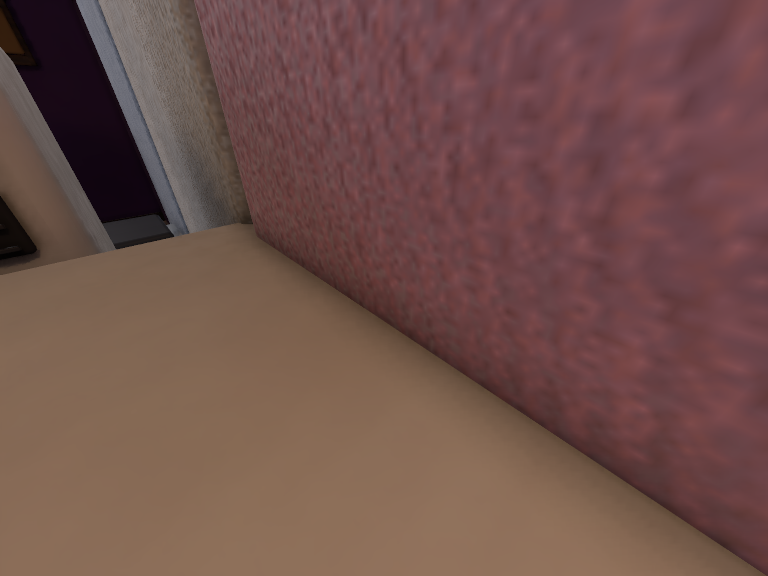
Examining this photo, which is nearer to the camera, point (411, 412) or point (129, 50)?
point (411, 412)

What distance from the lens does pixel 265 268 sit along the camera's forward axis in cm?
32.1

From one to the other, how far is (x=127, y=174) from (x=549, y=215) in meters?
3.59

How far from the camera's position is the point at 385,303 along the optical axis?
223 millimetres

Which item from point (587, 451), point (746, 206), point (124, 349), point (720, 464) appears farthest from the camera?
point (124, 349)

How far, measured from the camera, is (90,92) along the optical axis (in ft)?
7.40

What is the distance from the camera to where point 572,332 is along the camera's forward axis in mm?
123

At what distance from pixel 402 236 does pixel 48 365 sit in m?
0.26

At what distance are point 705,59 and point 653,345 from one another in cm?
8.7

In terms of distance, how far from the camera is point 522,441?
0.15 meters

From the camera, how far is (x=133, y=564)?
108 mm

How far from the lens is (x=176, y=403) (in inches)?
6.66

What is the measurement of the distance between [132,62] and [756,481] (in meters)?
1.02

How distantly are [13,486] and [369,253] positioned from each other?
21.8 centimetres

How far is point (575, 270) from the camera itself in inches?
4.45

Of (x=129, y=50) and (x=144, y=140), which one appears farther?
(x=144, y=140)

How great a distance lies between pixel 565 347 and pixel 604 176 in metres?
0.07

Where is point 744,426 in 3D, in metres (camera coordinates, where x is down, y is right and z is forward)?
(0.045, 0.118, 0.092)

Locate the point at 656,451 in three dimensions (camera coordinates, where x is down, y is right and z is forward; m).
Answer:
(0.067, 0.111, 0.115)

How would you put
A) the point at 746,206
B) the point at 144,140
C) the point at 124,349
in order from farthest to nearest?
the point at 144,140 → the point at 124,349 → the point at 746,206

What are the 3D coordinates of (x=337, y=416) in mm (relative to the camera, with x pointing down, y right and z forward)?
(73, -26, 160)

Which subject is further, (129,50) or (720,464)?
(129,50)

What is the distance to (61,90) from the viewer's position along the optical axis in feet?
7.08
